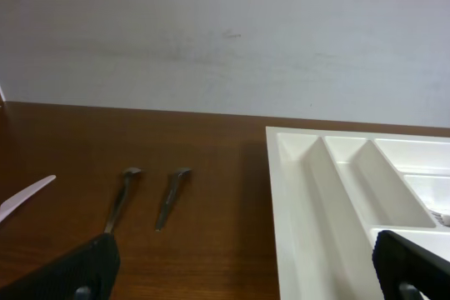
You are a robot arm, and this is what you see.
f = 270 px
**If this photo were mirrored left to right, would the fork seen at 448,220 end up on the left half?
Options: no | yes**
yes

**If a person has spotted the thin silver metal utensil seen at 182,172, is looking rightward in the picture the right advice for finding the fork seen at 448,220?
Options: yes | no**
yes

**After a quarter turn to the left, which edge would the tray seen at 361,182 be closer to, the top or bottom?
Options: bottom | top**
top

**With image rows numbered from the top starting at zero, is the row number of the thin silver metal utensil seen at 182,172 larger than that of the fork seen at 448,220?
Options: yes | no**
no

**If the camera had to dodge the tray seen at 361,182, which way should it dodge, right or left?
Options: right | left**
left

